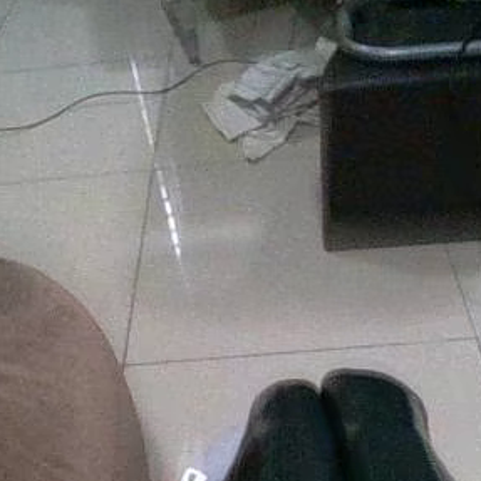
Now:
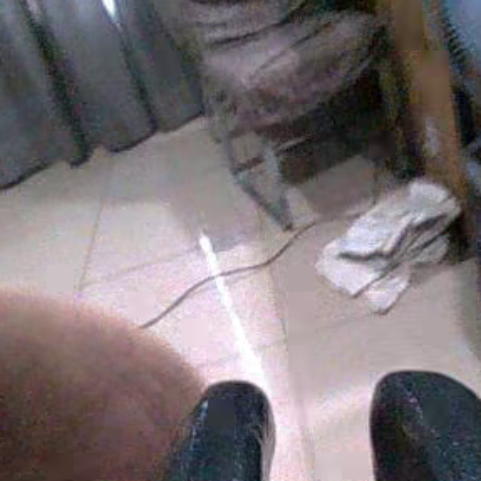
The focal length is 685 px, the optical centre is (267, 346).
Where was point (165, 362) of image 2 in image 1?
out of view
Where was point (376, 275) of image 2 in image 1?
[257, 124]
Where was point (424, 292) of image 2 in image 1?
[299, 151]
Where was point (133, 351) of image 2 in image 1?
out of view
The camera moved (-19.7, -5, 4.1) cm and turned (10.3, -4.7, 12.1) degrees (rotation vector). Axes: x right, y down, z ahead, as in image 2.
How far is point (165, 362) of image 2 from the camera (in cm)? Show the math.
In image 1: out of view, so can't triangulate
Estimated depth ≈ 57.1 cm
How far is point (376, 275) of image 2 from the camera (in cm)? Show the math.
In image 1: (257, 124)
Lens distortion: small
With the camera's turn undone = (257, 124) rotated by (-10.3, 4.7, -12.1) degrees = (280, 254)
Shift in x = 280 − 376 = -96 px
Pixels from centre = 280 − 267 = 13 px
Depth = (focal length × move right − pixels from centre × move ahead) / shift = (685 × (-19.7) − 13 × 4.1) / (-96) = (-13494.5 − 53.3) / (-96) = -13547.8 / (-96) = 141.1 cm
